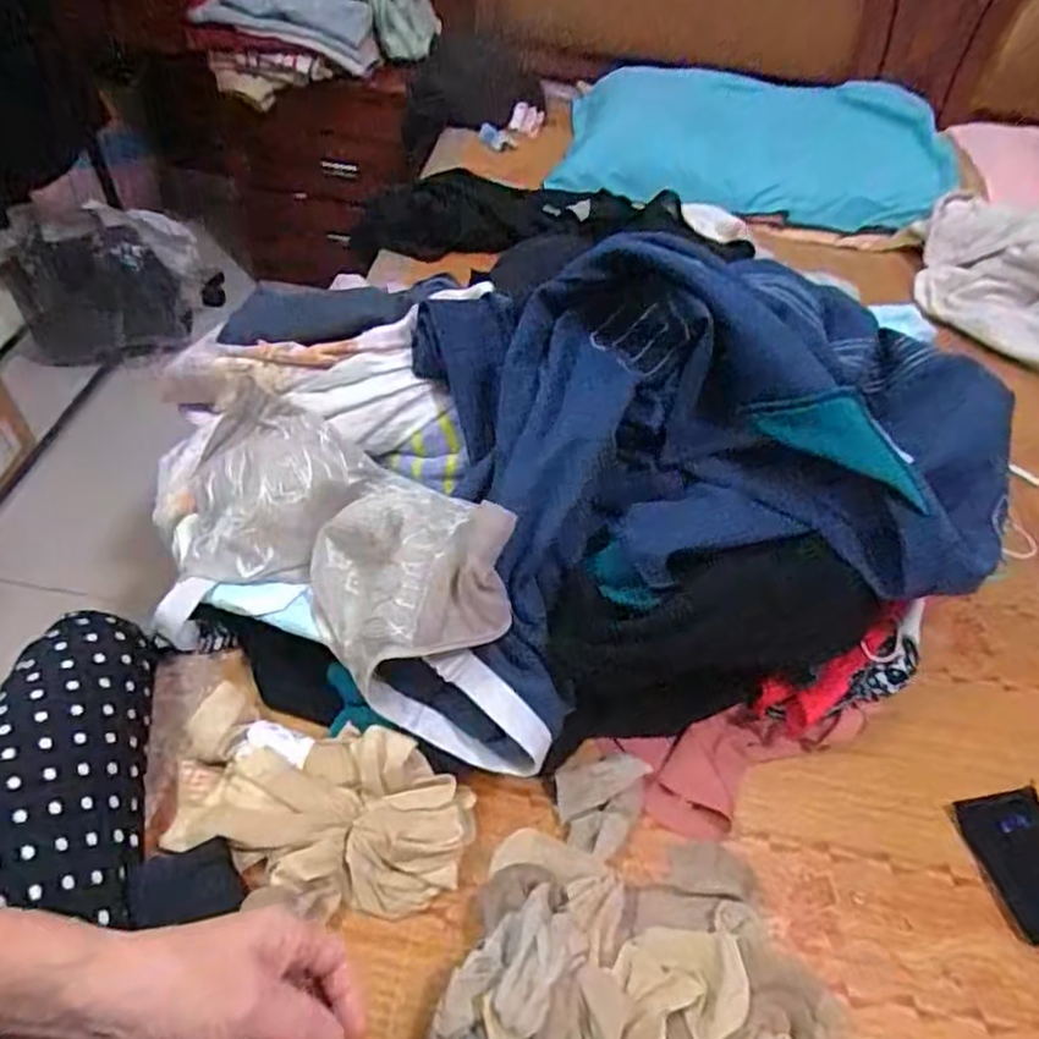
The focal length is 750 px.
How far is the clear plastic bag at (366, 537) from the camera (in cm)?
61.3
